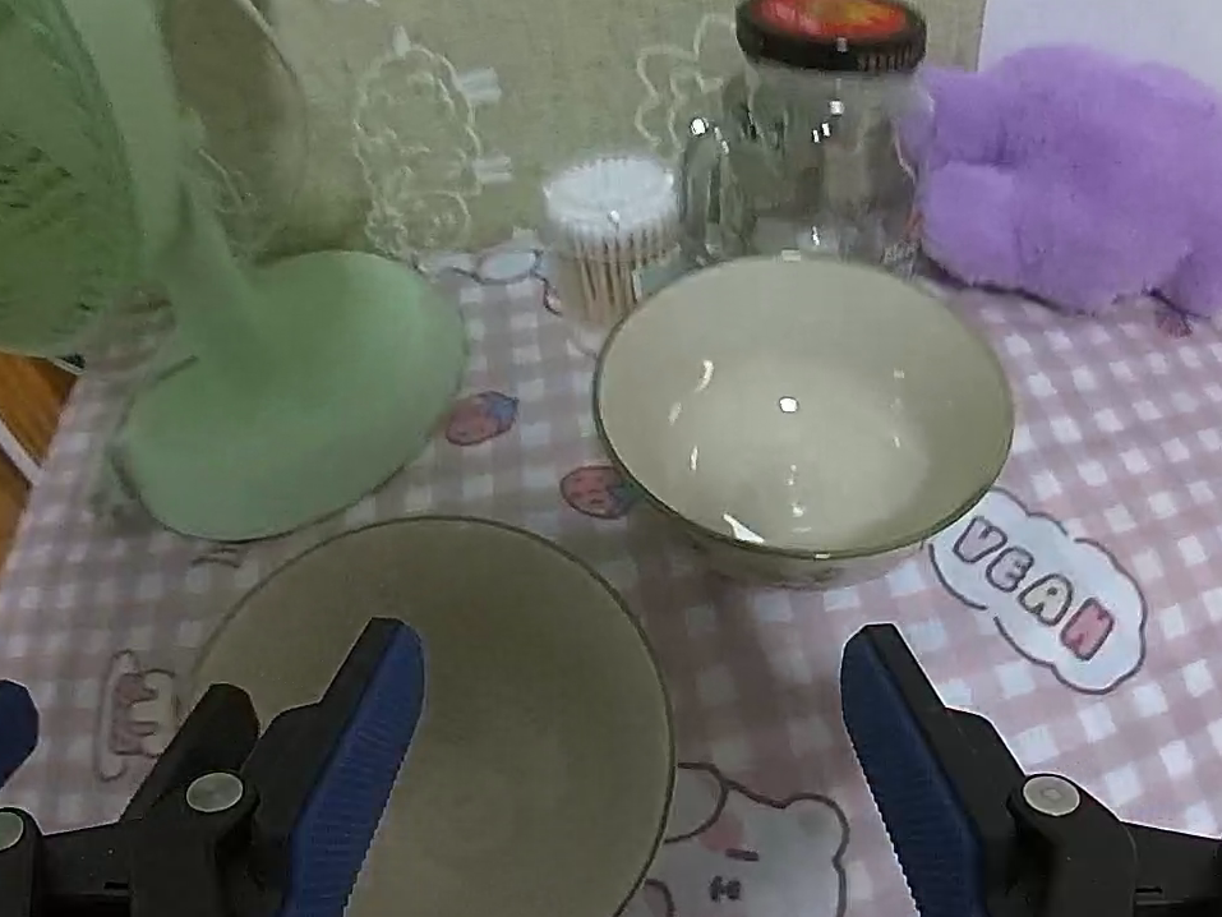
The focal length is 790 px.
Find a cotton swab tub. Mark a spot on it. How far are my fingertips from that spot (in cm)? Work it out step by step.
Where the fingertips would meet: pixel (637, 652), depth ≈ 12.9 cm
Cotton swab tub: pixel (611, 233), depth ≈ 28.9 cm
Ahead = object depth - fingertip depth = 28.9 - 12.9 = 16.0 cm
Right of the fingertips ≈ -0.8 cm
Down from the fingertips ≈ -11.3 cm
Distance = √(ahead² + right² + down²) = √(16.0² + (-0.8)² + (-11.3)²) = 19.6 cm
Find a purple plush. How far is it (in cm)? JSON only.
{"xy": [1098, 187], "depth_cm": 30.0}
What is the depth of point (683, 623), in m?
0.254
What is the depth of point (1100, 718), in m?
0.213
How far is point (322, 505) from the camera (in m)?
0.292
